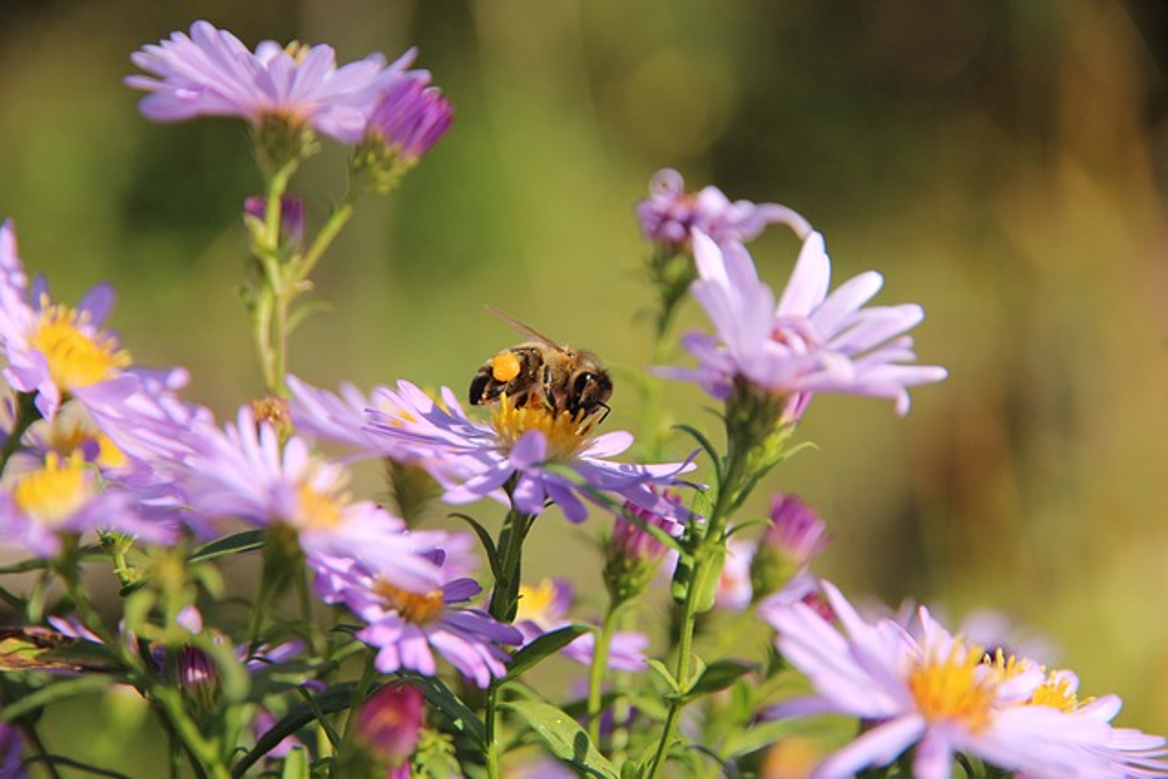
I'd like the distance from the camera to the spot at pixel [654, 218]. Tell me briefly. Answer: Somewhere near 257 mm.
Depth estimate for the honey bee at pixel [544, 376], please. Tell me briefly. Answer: Its depth is about 217 mm.
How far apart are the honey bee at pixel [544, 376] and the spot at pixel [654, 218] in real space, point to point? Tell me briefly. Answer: It's about 47 mm.
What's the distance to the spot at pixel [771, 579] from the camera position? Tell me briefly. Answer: The camera is 216 mm from the spot at pixel [771, 579].
